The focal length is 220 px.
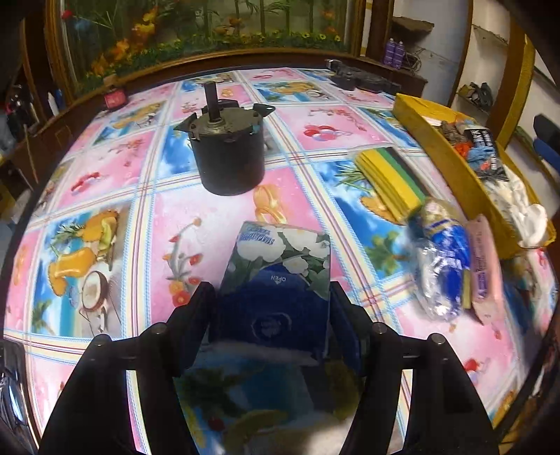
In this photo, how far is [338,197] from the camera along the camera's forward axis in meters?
0.173

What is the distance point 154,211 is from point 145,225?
0.61 inches

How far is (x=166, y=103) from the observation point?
0.323 meters

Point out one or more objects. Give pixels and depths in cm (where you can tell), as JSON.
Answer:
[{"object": "yellow tray", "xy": [430, 139], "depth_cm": 21.4}, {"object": "patterned tablecloth", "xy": [104, 245], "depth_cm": 14.2}, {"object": "blue tissue box", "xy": [280, 259], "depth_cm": 11.4}, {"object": "white cloth", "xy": [521, 210]}, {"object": "heavy black motor", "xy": [224, 153], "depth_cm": 14.1}, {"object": "pink pack", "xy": [484, 266]}]

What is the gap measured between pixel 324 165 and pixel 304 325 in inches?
6.08

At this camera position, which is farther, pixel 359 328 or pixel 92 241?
pixel 92 241

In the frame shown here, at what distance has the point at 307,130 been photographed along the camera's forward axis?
0.785ft

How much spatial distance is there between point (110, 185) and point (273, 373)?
231mm

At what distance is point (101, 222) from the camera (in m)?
0.155

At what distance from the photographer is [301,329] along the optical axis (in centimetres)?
9.3

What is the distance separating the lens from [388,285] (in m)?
0.127

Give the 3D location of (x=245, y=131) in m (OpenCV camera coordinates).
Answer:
(-0.015, -0.065, 0.132)

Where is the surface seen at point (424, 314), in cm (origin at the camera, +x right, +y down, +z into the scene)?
(10.7, 5.8, 11.2)

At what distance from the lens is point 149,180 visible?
0.187 meters

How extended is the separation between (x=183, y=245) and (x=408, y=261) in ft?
0.545

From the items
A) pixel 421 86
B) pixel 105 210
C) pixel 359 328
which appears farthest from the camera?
pixel 421 86

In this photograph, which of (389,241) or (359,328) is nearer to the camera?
(359,328)

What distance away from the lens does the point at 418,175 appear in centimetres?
19.9
